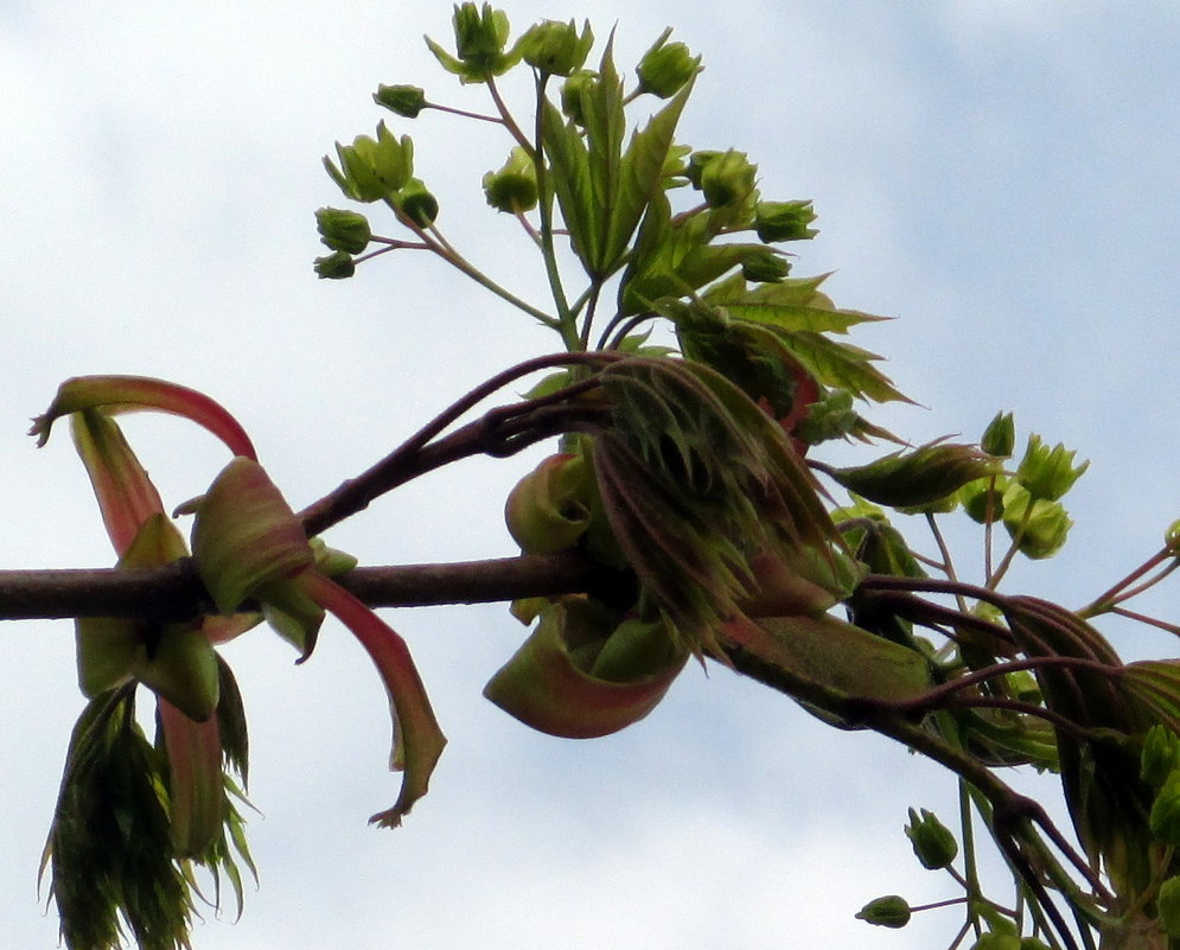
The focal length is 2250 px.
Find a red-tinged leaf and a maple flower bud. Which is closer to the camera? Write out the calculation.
Red-tinged leaf: pixel (399, 689), depth ≈ 19.6 cm
Maple flower bud: pixel (372, 165), depth ≈ 26.1 cm
Depths: 19.6 < 26.1
Closer to the camera: red-tinged leaf
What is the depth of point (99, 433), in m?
0.21
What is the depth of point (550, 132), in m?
0.25
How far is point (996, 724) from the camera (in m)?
0.24
